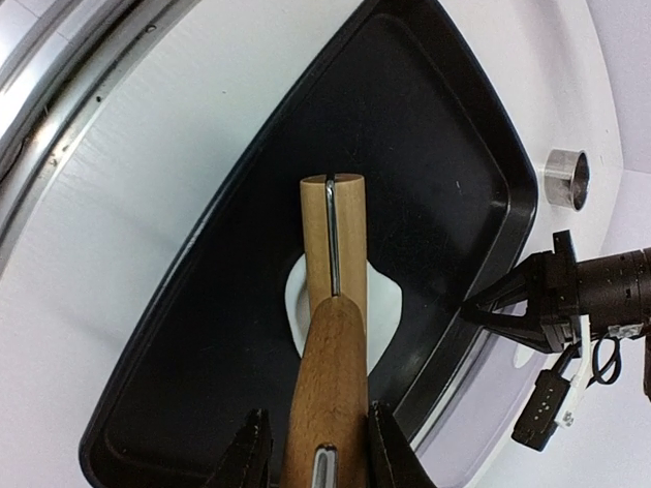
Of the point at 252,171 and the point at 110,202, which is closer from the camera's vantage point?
the point at 110,202

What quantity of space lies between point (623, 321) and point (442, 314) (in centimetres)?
14.6

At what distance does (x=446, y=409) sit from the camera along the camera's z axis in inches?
12.84

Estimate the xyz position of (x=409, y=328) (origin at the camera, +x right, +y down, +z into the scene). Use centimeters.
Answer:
(6.3, 6.3, 25.7)

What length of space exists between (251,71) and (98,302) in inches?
5.09

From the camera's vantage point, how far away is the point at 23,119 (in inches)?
3.88

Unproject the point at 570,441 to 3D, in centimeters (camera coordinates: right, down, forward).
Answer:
(42.9, 34.3, 45.0)

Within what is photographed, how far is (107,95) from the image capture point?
0.415 ft

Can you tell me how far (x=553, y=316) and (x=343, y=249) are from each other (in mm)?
159

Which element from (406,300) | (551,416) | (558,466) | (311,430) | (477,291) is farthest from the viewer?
(558,466)

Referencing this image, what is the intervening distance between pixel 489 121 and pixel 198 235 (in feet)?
0.715

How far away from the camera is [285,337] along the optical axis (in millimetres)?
197

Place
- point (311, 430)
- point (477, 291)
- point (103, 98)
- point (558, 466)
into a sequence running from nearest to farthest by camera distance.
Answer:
1. point (311, 430)
2. point (103, 98)
3. point (477, 291)
4. point (558, 466)

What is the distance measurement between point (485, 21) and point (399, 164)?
0.163 meters

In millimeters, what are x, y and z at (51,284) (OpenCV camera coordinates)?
(-121, 18, 124)

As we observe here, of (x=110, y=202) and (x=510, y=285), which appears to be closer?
(x=110, y=202)

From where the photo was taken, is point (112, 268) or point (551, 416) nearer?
point (112, 268)

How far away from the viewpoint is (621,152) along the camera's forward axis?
0.575m

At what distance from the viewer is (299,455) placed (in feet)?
0.240

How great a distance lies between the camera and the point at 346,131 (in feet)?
0.617

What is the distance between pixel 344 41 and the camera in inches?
6.68

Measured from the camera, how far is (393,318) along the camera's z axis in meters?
0.238

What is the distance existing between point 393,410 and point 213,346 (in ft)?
0.568
